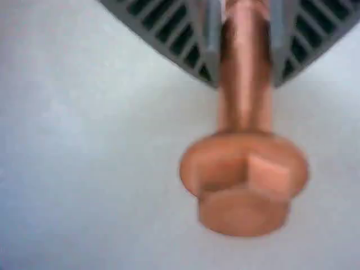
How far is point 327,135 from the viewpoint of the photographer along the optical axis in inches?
5.10

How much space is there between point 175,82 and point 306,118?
67 millimetres

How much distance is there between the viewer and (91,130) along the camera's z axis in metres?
0.148

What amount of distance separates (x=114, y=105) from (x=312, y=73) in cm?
9.8

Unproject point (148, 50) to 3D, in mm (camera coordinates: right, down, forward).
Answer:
(-15, -39, 119)

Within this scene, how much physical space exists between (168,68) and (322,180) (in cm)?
10.7

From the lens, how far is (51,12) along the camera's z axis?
4.55 inches

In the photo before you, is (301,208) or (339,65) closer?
(339,65)

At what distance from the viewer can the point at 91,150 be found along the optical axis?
15.6 cm

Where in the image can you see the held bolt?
[245,180]

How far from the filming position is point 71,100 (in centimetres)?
13.9

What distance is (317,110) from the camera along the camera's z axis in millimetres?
123

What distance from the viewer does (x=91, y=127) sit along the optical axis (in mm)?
147

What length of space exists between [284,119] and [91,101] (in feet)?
0.332

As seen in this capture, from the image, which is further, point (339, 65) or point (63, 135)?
point (63, 135)

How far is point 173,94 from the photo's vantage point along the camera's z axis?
129mm

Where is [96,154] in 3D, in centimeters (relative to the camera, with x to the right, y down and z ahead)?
(-5.1, 1.2, 15.7)
